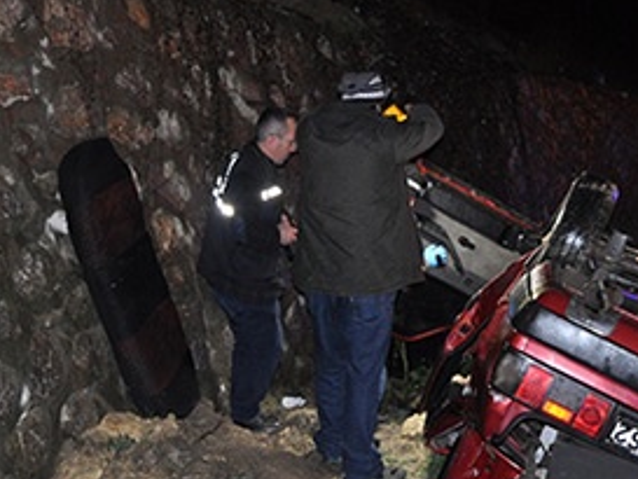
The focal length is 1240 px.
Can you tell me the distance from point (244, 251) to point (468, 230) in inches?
60.5

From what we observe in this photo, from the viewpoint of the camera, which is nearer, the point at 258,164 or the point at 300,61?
the point at 258,164

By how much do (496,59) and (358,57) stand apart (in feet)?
21.7

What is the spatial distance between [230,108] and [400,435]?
8.31ft

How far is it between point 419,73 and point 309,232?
21.3 ft

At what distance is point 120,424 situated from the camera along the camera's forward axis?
6.00 meters

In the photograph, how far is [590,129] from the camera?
2176 cm

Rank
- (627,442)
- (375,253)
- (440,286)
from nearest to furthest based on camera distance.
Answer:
(627,442)
(375,253)
(440,286)

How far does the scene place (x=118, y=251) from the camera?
20.5 feet

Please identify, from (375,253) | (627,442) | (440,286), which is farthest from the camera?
(440,286)

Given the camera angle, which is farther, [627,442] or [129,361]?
[129,361]

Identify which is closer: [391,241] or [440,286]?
[391,241]

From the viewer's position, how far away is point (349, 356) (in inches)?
243

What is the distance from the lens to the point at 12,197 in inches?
229

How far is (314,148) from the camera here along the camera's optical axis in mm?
6118

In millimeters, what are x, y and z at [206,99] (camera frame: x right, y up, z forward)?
(-719, 901, 8034)

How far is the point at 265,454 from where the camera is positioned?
639 cm

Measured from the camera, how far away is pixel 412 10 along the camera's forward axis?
50.0ft

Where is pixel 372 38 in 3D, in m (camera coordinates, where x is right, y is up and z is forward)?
(0.50, 1.86, 11.54)

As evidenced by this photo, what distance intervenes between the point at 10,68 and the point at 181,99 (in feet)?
5.90

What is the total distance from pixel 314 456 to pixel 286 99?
3.40 meters

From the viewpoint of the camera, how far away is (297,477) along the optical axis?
625cm

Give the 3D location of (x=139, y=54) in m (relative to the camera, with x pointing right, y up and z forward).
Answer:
(-1.05, 1.08, 7.31)
